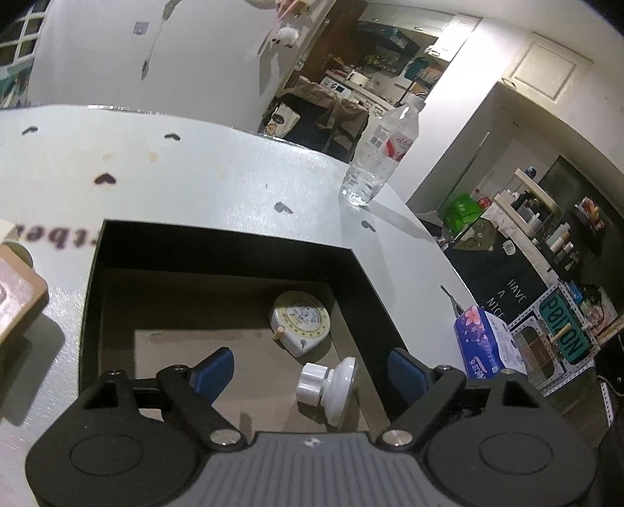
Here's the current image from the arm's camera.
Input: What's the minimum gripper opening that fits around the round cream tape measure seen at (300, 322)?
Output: About 50 mm
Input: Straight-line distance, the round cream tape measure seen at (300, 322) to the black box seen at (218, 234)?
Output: About 95 mm
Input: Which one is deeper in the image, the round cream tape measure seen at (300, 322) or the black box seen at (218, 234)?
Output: The round cream tape measure
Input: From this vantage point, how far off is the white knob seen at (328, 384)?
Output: About 182 mm
